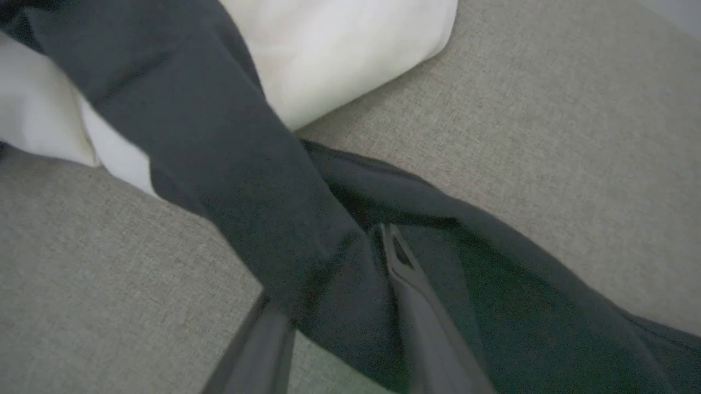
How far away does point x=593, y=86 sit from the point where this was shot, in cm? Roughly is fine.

About 16 centimetres.

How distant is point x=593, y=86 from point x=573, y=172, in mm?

Close to 61 millimetres.

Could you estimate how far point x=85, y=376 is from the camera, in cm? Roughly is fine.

It's roughly 11 centimetres from the lens.

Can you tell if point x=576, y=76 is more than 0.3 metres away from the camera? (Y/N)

N

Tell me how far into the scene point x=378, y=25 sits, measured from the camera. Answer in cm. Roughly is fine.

12 centimetres.

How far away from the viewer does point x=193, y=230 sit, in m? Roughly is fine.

About 0.12 metres.

